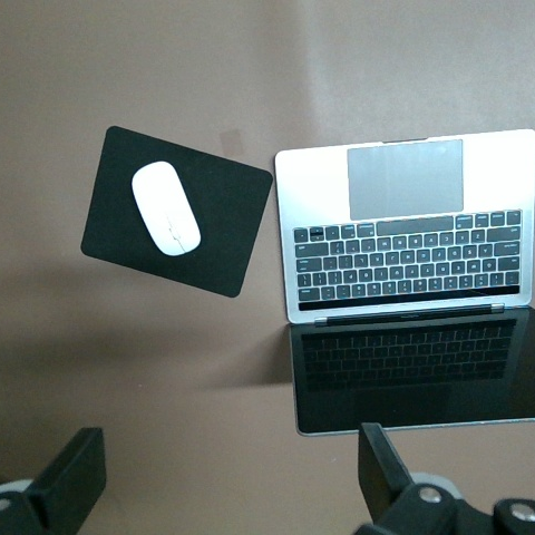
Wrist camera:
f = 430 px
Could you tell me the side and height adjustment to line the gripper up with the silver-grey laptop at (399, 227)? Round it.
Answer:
17 cm right, 8 cm up.
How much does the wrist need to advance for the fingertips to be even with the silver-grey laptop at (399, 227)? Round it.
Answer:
36 cm.
